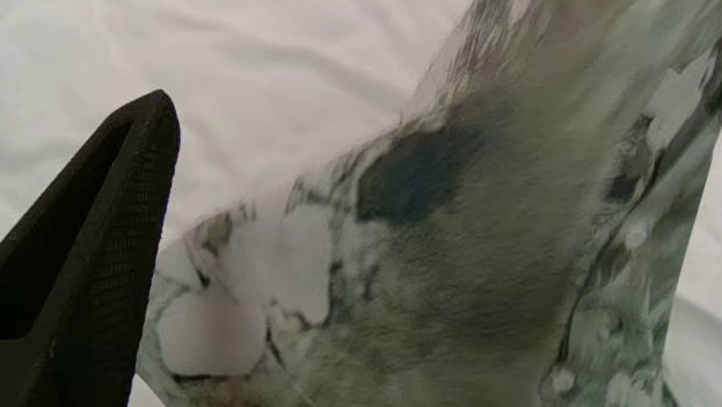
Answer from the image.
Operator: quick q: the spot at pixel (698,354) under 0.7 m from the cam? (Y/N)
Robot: Y.
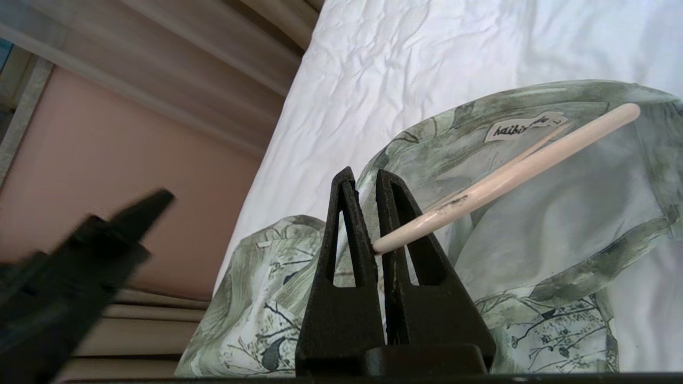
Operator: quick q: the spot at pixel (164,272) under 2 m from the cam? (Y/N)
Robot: Y.
